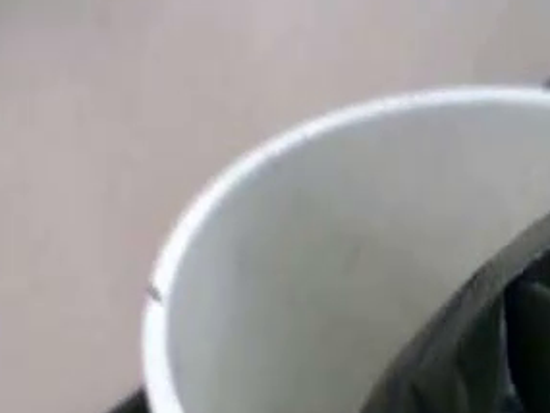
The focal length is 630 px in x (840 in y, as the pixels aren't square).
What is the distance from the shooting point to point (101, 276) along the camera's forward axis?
497 mm

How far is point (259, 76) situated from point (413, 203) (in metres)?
0.222

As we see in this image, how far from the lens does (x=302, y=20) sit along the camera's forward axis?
1.892ft

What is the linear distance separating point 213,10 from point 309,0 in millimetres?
105

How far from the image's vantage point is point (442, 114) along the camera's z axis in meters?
0.364

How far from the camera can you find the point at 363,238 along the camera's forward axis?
373mm

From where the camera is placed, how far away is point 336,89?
24.66 inches

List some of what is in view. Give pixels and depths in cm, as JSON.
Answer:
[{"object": "trash bin", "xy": [336, 313], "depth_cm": 37.1}]

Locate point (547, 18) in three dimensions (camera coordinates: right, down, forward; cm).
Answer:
(32.8, -17.0, 83.9)

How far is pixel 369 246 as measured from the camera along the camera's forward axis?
0.375 metres

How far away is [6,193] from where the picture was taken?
1.404 ft

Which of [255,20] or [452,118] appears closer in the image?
[452,118]

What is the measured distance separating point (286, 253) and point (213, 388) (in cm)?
8.1

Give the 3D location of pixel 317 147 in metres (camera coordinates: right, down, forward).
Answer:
(0.022, -0.023, 0.354)

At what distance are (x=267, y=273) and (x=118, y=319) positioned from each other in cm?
22.7

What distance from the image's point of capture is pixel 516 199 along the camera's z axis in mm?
357

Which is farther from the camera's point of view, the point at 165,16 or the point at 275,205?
the point at 165,16

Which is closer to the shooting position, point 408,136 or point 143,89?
point 408,136
